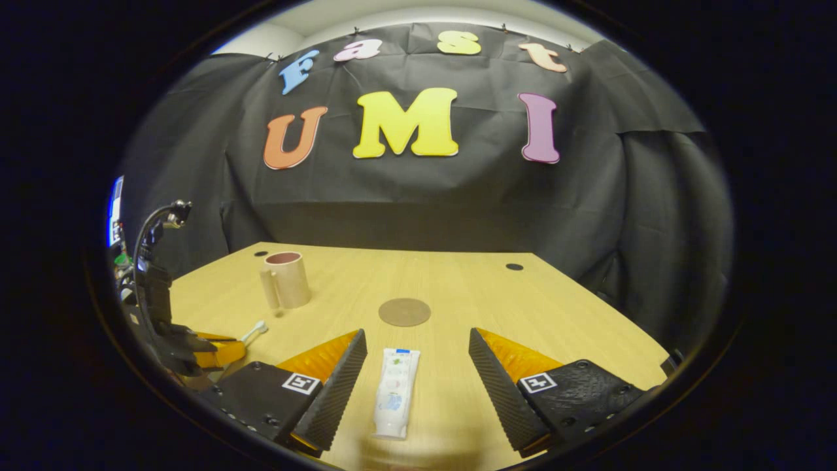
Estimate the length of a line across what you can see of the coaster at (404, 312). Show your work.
Actual size ≈ 8.9 cm
Edge pixels: (378, 312), (431, 312)
Apparent size = 431 − 378 = 53 px
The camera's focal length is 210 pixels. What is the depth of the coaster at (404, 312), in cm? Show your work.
Distance = focal length × actual size / apparent size = 210 × 8.9 / 53 = 35.3 cm
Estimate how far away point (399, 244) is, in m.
0.696
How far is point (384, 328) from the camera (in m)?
0.291
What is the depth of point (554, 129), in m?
0.497
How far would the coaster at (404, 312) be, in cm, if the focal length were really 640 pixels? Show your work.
Distance = focal length × actual size / apparent size = 640 × 8.9 / 53 = 107.5 cm
